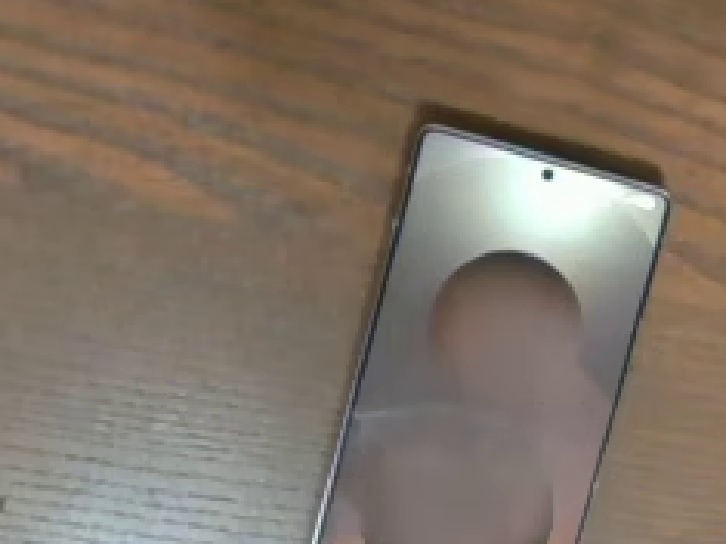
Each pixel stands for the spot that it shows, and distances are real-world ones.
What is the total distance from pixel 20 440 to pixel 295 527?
3.15 inches

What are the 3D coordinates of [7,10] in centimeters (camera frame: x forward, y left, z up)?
(28.5, 9.3, 6.8)

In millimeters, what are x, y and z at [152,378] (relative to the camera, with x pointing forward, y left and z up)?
(291, 58, -31)

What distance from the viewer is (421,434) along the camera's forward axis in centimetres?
28.8

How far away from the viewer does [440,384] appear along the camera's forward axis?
0.948 feet

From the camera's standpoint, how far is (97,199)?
0.288m

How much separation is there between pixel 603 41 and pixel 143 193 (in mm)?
139

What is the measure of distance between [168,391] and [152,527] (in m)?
0.040

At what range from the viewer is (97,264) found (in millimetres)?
289

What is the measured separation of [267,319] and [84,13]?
9.5cm

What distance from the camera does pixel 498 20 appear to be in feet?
0.960

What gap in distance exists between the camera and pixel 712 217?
0.300 metres

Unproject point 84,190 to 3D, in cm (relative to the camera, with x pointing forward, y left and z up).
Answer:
(28.8, 7.5, 2.2)

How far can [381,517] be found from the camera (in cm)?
28.9

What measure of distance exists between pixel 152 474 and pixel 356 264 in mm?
83

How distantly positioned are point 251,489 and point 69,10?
0.461 feet

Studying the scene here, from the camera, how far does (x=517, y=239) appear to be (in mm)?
288

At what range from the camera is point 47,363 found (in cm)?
28.9
